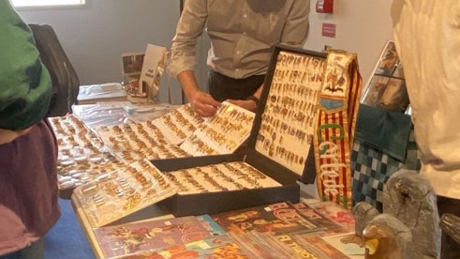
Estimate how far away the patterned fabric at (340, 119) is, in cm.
132.0
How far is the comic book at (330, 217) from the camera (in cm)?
137.2
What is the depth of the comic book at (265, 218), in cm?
135.6
